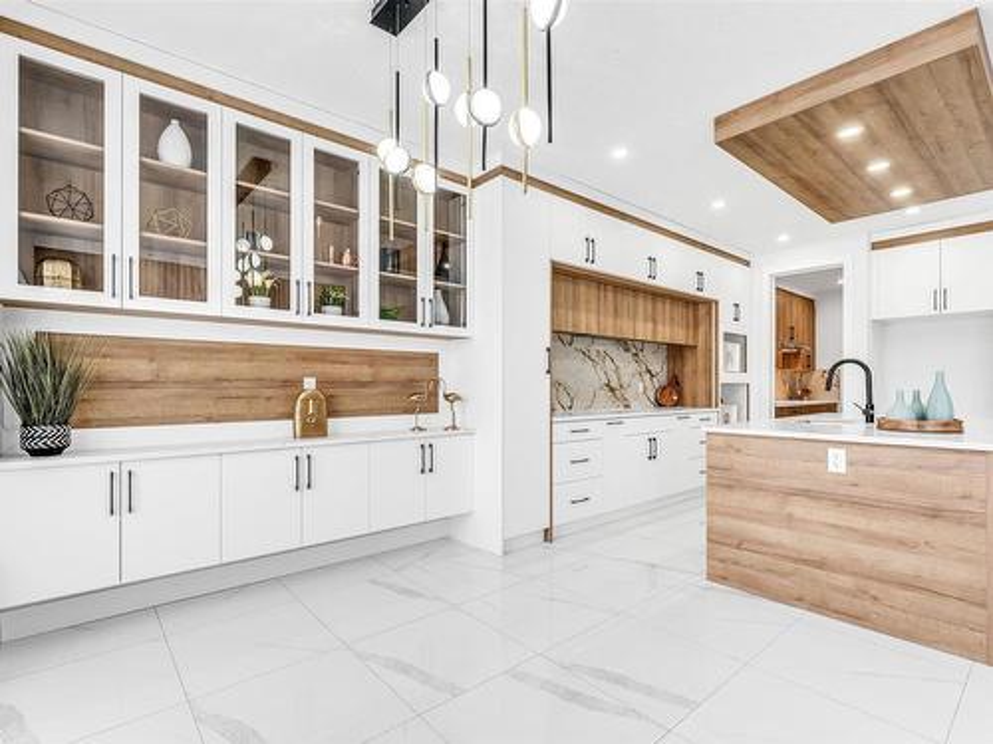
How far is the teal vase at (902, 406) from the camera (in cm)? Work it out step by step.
Edge pixels: (900, 389), (900, 420)
True size ≈ 15.6 cm
Apparent size = 420 − 389 = 31 px
Focal length ≈ 530 px
Depth = focal length × true size / apparent size = 530 × 15.6 / 31 = 266.7 cm
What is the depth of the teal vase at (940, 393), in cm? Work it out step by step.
Edge pixels: (936, 371), (945, 420)
True size ≈ 24.5 cm
Apparent size = √((945 − 936)² + (420 − 371)²) = 50 px
Depth = focal length × true size / apparent size = 530 × 24.5 / 50 = 259.7 cm
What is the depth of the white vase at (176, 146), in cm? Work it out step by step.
Edge pixels: (174, 118), (174, 167)
True size ≈ 24.1 cm
Apparent size = 167 − 118 = 49 px
Depth = focal length × true size / apparent size = 530 × 24.1 / 49 = 260.7 cm
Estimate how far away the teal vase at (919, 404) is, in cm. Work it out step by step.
Edge pixels: (914, 389), (921, 420)
True size ≈ 15.8 cm
Apparent size = √((921 − 914)² + (420 − 389)²) = 32 px
Depth = focal length × true size / apparent size = 530 × 15.8 / 32 = 261.7 cm
